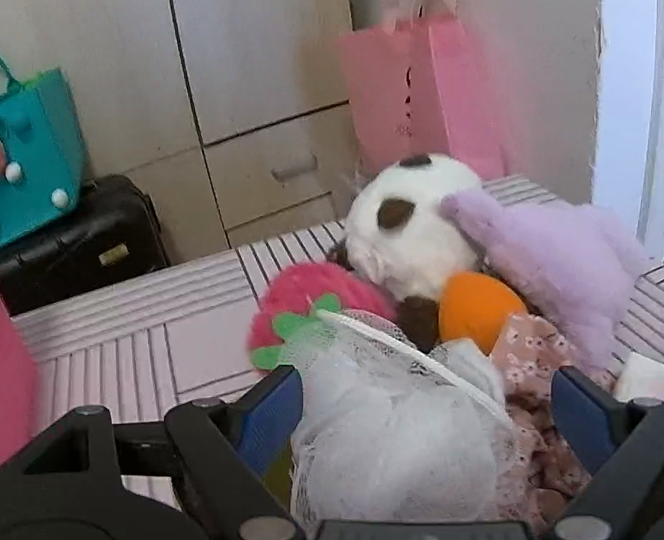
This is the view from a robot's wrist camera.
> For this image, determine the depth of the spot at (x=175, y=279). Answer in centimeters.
33.2 centimeters
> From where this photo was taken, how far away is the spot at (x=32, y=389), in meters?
0.255 meters
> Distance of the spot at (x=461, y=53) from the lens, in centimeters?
61.7 centimeters
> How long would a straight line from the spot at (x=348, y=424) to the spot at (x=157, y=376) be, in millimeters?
151 millimeters
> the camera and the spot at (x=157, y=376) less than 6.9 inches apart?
no
